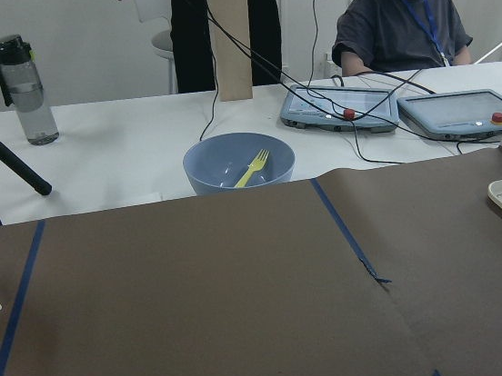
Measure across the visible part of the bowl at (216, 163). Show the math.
Actual size ≈ 19.4 cm
Edges: (184, 169), (293, 152)
Size in pixels = √((293 − 184)² + (169 − 152)²) = 110 px
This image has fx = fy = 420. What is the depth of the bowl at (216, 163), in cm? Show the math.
Depth = focal length × actual size ÷ size in pixels = 420 × 19.4 ÷ 110 = 74.1 cm
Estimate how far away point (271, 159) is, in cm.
80.4
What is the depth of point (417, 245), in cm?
55.7
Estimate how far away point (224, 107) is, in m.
1.14
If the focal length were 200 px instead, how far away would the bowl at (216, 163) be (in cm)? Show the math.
Depth = focal length × actual size ÷ size in pixels = 200 × 19.4 ÷ 110 = 35.3 cm
